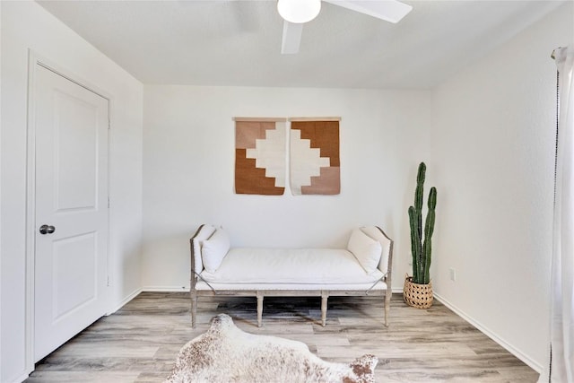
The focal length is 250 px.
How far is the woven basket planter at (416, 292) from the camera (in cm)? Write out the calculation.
Opposite edges: (411, 276), (411, 307)
True size ≈ 30.0 cm
Apparent size = 307 − 276 = 31 px
Depth = focal length × true size ÷ apparent size = 250 × 30.0 ÷ 31 = 241.9 cm
